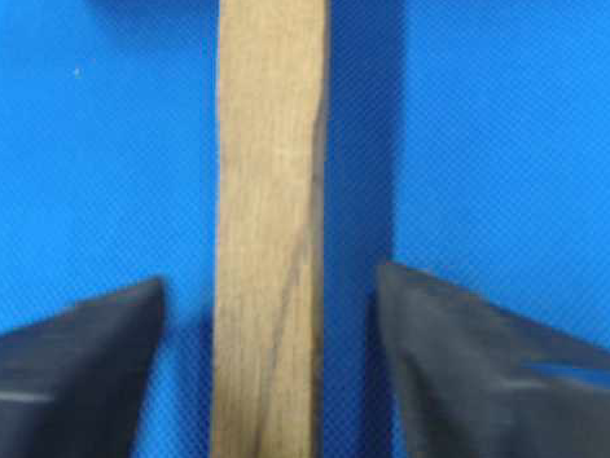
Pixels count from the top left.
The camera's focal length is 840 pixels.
What's the depth of the spot at pixel <386, 87> in this frame?
Options: 7.8cm | 17.1cm | 11.6cm | 5.3cm
17.1cm
Q: distance between the spot at pixel <176, 91> and the spot at pixel <386, 87>?
Options: 2.2cm | 0.6cm | 1.1cm | 4.4cm
4.4cm
What distance separates the spot at pixel <84, 228> from the spot at pixel <534, 1>?
Options: 5.1cm | 10.2cm | 7.2cm
10.2cm
